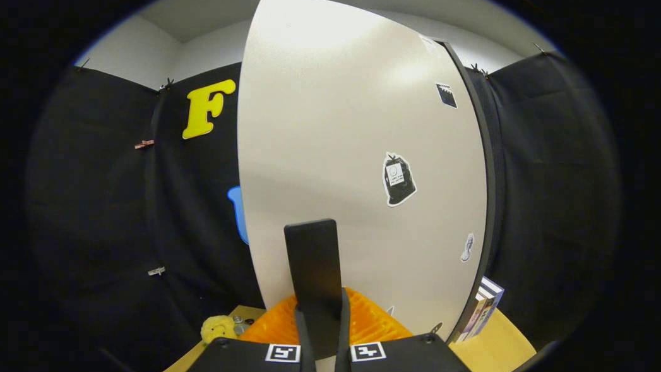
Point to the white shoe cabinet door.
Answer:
[352, 157]

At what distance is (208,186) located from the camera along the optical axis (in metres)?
0.76

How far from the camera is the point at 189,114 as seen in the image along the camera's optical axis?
0.76 meters

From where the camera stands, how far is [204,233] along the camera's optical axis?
0.76 meters

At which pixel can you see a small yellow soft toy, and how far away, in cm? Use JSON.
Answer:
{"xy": [220, 327], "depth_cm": 44.0}

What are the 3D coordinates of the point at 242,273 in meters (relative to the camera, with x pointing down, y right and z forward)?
(0.427, -0.386, 0.765)

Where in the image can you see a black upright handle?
(313,264)

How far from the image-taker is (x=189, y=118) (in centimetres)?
75.6

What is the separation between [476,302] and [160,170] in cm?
132.0

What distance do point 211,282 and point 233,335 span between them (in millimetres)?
399

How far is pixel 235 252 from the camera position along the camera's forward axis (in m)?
0.77

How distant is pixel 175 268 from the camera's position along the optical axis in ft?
2.41

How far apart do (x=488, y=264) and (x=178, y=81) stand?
2019 millimetres

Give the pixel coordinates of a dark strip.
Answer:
[490,208]

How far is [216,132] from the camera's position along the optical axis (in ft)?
2.50

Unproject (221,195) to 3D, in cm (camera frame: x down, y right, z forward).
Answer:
(3.7, -44.3, 76.5)

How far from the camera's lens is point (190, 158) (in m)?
0.76

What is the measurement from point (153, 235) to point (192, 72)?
1.00 metres
